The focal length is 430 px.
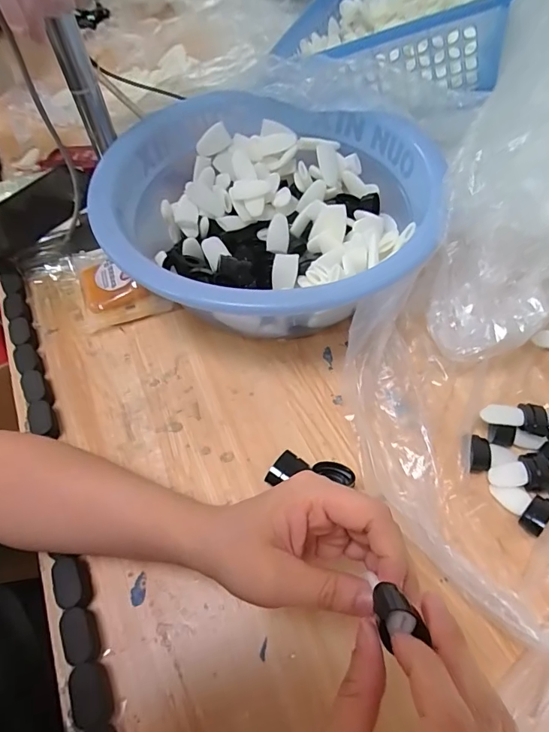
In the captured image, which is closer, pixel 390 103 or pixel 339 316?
pixel 339 316

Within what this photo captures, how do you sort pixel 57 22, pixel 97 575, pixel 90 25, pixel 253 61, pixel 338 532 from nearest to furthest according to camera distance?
pixel 338 532
pixel 97 575
pixel 57 22
pixel 253 61
pixel 90 25

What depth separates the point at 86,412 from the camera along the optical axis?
0.419 metres

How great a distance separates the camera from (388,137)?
491mm

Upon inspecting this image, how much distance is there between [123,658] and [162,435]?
0.177 metres

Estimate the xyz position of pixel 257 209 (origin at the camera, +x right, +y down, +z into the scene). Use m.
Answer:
(-0.018, -0.184, 0.526)

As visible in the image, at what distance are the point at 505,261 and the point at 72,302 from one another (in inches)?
18.03

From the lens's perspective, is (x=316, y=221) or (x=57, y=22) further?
(x=316, y=221)

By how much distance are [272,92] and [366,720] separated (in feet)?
1.884

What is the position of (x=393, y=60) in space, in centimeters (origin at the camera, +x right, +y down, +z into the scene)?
(13.5, -34.0, 49.7)

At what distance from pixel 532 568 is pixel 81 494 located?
12.87 inches

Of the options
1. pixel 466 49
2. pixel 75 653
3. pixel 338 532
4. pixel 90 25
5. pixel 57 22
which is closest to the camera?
pixel 338 532

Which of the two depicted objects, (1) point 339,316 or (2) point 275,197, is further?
(2) point 275,197

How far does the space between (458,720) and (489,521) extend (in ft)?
0.759

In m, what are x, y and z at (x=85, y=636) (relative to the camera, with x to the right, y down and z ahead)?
(-0.130, 0.188, 0.292)

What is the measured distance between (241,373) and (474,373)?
0.233m

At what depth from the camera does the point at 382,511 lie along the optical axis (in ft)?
0.661

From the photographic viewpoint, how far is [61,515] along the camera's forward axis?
0.921 feet

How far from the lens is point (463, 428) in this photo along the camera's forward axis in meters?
0.365

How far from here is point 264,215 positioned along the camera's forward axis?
20.56 inches

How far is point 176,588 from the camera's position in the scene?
1.053 ft

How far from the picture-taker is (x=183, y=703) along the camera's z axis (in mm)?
279

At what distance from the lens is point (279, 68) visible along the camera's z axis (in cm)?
51.0
